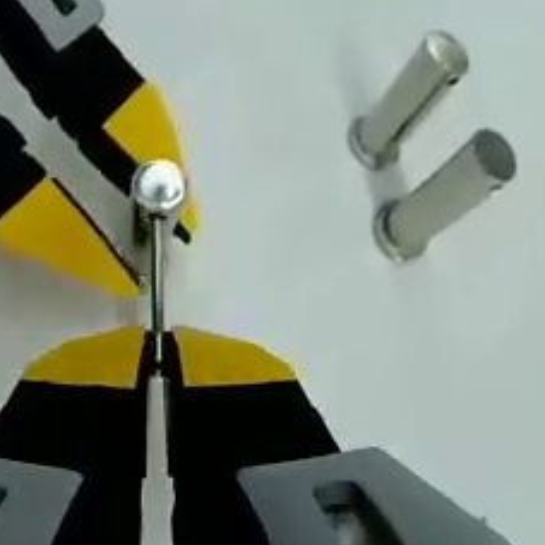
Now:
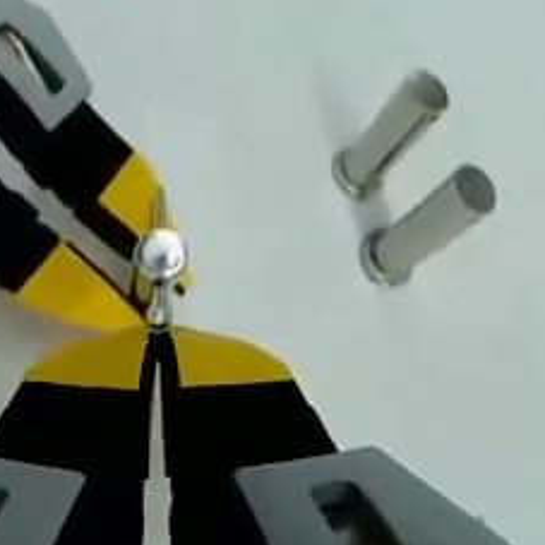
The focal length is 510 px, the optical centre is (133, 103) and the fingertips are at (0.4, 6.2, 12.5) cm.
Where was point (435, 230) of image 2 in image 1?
[451, 199]
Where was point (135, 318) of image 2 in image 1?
[129, 286]
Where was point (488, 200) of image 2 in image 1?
[507, 168]
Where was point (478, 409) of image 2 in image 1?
[490, 399]
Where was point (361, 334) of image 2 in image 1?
[370, 310]
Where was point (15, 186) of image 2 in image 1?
[6, 111]
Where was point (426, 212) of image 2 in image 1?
[442, 180]
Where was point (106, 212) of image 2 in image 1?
[109, 140]
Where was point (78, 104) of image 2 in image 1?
[89, 27]
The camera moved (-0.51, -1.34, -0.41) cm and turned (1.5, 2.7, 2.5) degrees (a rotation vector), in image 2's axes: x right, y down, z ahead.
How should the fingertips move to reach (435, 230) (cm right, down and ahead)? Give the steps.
Match in image 1: (451, 199)
Lens distortion: too large to triangulate
Estimated depth ≈ 15.2 cm
Right of the camera ≈ 10.6 cm
Down from the camera ≈ 4.4 cm
From the fingertips = (right, down, depth) - fingertips = (10.6, 4.4, 15.2) - (0.4, 6.2, 12.5) = (10.2, -1.8, 2.7) cm
If I closed now, would that point be between the fingertips? no
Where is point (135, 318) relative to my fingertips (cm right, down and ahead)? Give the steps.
Match in image 1: (129, 286)
Lens distortion: too large to triangulate
Estimated depth ≈ 14.1 cm
Right of the camera ≈ 0.1 cm
Down from the camera ≈ 6.3 cm
From the fingertips = (right, down, depth) - fingertips = (0.1, 6.3, 14.1) - (0.4, 6.2, 12.5) = (-0.3, 0.1, 1.6) cm
If I closed now, would that point be between the fingertips? no
